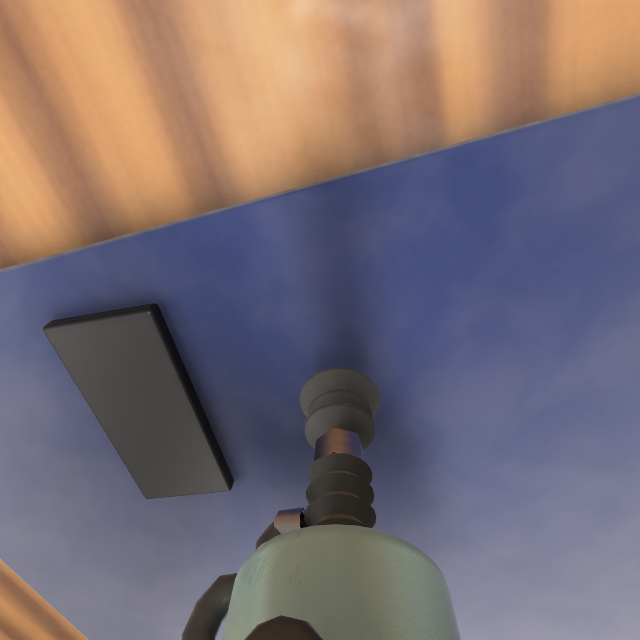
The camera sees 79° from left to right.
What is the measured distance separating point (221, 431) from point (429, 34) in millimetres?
185

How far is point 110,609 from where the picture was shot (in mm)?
286

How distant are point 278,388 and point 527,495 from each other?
0.147 m

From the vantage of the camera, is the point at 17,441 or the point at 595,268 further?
the point at 17,441

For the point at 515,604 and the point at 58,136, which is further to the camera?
the point at 515,604

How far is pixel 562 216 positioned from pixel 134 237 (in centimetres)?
15.8

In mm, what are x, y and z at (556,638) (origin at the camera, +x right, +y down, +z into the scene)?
(170, 228, 280)

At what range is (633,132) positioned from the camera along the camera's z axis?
0.126 metres

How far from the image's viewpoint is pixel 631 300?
0.153 m

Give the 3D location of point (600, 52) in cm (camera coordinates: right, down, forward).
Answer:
(9.2, -8.7, 12.7)

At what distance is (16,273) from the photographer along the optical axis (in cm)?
15.9

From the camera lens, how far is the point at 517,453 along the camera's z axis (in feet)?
0.640

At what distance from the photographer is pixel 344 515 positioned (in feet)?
0.266

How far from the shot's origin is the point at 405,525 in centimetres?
22.6

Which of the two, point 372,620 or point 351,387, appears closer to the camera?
point 372,620

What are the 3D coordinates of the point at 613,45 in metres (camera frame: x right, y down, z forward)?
(0.095, -0.089, 0.126)

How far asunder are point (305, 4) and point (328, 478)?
0.142 m

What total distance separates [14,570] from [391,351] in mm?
302

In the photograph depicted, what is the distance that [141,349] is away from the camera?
0.540ft

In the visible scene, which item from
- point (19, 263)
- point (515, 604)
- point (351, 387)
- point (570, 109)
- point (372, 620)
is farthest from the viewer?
point (515, 604)

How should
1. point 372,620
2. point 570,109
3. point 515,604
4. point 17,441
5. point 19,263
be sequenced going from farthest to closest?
point 515,604 > point 17,441 > point 19,263 > point 570,109 > point 372,620

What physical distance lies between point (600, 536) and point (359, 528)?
23.8 cm

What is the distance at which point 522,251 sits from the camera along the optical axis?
146mm
